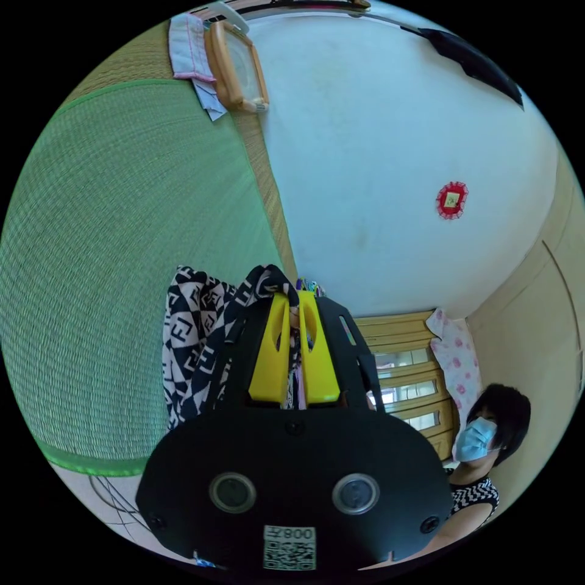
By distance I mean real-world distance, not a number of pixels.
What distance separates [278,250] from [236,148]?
581 mm

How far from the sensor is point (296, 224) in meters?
1.163

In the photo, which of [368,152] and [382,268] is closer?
[368,152]

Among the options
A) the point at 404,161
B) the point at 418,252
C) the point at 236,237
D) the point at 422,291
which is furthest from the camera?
the point at 422,291

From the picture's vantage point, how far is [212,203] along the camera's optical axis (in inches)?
13.80

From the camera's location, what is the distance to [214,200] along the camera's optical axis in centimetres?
35.7

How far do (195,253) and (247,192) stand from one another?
38.1 centimetres

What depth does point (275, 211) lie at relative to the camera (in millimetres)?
891

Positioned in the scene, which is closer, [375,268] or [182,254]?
[182,254]

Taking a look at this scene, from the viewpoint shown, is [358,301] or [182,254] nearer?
[182,254]

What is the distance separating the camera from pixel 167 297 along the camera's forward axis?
22.2 cm

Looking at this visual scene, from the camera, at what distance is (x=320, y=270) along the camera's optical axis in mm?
1575

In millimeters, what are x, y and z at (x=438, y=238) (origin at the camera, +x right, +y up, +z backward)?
(1228, 502, -1106)

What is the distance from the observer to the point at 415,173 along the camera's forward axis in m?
0.731

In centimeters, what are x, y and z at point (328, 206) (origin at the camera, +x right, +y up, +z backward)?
(21.4, 60.0, -102.3)

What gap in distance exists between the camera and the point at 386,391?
1.723m

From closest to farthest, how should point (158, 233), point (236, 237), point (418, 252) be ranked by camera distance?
point (158, 233), point (236, 237), point (418, 252)

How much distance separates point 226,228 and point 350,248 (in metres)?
1.117

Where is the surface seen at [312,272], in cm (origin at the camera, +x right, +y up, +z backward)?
(16.3, 23.2, -160.7)

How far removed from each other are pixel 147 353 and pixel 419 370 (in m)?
2.525

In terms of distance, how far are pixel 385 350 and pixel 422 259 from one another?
121.6 cm

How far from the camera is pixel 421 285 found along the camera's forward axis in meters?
1.649

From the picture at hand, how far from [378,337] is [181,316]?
2.297 m
